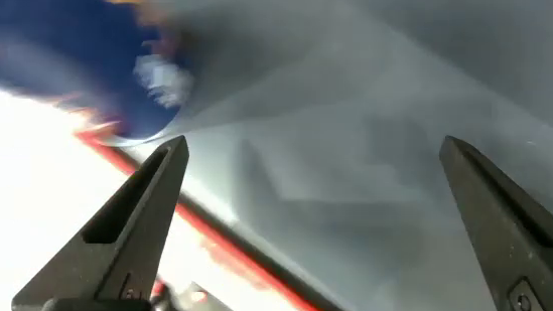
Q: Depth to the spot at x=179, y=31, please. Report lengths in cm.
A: 18.9 centimeters
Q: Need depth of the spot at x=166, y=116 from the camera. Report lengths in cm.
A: 16.7 centimeters
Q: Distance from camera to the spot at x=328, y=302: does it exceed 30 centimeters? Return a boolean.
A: False
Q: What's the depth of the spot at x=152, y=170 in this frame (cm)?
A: 10.5 centimeters
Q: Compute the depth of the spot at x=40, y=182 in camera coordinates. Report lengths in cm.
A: 19.4 centimeters
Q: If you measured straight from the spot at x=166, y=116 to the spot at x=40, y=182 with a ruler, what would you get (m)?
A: 0.093 meters
